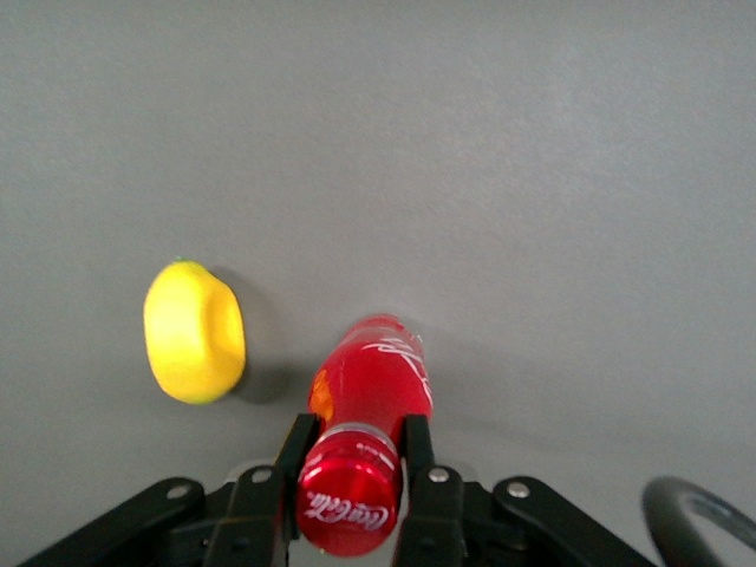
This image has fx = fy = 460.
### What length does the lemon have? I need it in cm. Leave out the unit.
8.2

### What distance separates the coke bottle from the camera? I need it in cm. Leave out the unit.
14.9

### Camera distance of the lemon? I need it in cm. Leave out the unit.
24.1

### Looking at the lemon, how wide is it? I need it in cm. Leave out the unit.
5.4

